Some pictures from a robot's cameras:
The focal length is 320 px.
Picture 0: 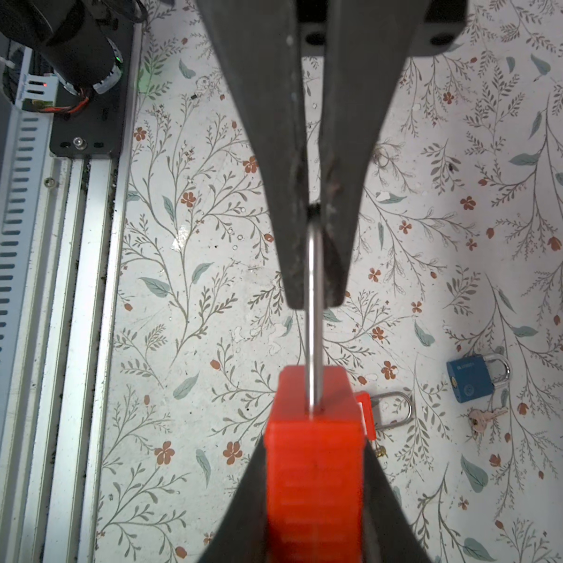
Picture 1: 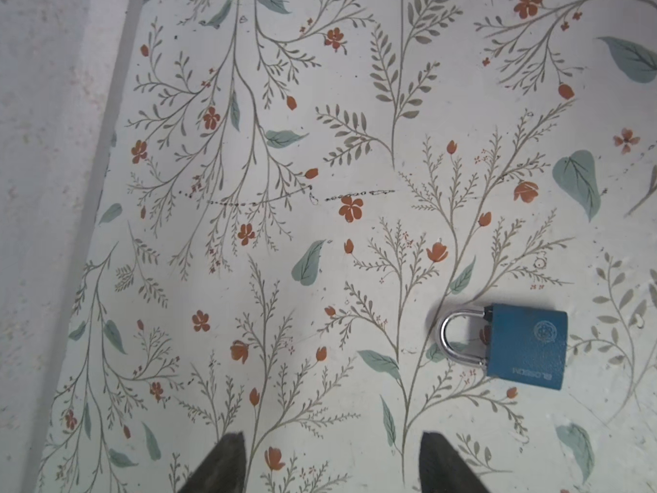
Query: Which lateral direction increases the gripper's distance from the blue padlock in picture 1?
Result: Left
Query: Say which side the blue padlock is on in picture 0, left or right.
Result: Right
